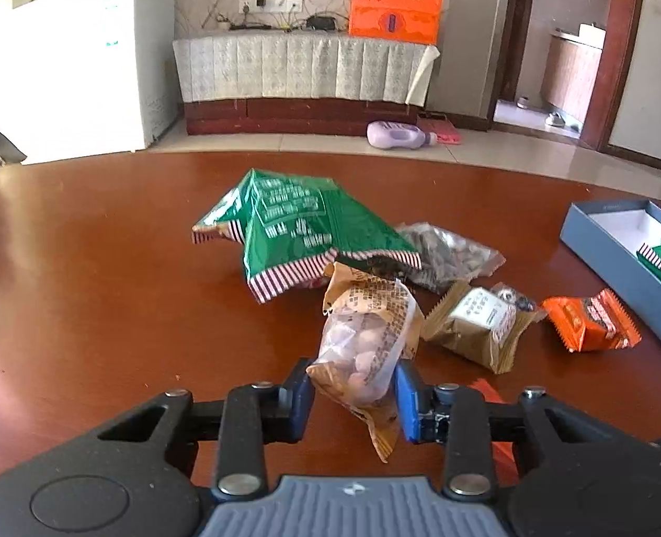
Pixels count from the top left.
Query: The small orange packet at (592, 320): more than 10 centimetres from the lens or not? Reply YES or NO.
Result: YES.
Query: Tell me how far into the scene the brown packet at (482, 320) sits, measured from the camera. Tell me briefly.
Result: Depth: 21.6 centimetres.
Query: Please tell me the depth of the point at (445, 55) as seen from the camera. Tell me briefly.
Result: Looks like 193.5 centimetres.
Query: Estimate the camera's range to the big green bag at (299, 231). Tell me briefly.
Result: Around 22.0 centimetres.
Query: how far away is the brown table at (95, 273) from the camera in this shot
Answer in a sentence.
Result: It's about 28.0 centimetres away.
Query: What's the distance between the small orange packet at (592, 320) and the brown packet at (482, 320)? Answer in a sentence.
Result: I'd say 8.9 centimetres.
